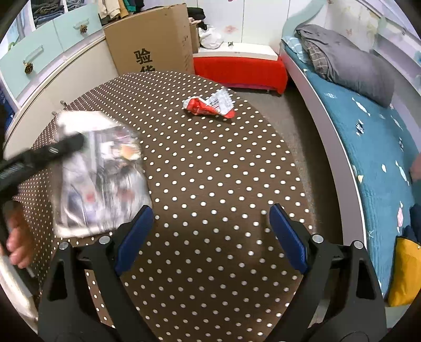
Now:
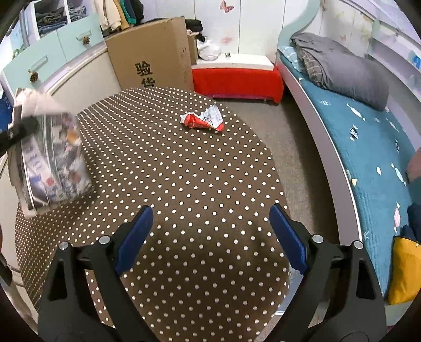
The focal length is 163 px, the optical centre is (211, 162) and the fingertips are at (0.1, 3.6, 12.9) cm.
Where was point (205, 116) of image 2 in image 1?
[212, 101]
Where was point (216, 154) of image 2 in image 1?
[225, 144]
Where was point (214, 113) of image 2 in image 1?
[222, 98]
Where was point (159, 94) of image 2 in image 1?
[158, 79]
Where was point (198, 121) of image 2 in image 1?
[204, 107]
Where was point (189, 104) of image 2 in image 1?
[193, 89]
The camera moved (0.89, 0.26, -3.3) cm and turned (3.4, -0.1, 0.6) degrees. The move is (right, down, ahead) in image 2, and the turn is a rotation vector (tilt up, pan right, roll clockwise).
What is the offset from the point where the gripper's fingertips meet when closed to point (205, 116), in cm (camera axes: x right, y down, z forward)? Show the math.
Same point in image 1: (212, 101)
Lens distortion: small
Corrected for the turn = (212, 101) rotated by (-3.4, 0.1, -0.6) degrees = (212, 112)
Parallax in x = 212 − 205 = 7 px, too small to triangulate
Estimated depth ≈ 23.2 cm
Right of the camera ≈ -0.9 cm
Down from the camera ≈ -6.7 cm
From the fingertips = (right, down, depth) − fingertips = (-0.9, -6.7, 23.2) − (0.1, 3.6, 12.9) = (-1.0, -10.3, 10.3) cm
Between the fingers? no
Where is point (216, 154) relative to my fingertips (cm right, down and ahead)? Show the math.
Same point in image 1: (225, 144)
Lens distortion: small
Corrected for the turn = (225, 144) rotated by (-3.4, 0.1, -0.6) degrees = (225, 154)
Parallax in x = 225 − 216 = 9 px, too small to triangulate
Estimated depth ≈ 20.4 cm
Right of the camera = (x − centre x) × depth / focal length = (216 − 211) × 20.4 / 163 = 0.6 cm
Down from the camera = (y − centre y) × depth / focal length = (154 − 162) × 20.4 / 163 = -1.0 cm
From the fingertips = (right, down, depth) − fingertips = (0.6, -1.0, 20.4) − (0.1, 3.6, 12.9) = (0.5, -4.6, 7.5) cm
Between the fingers? no
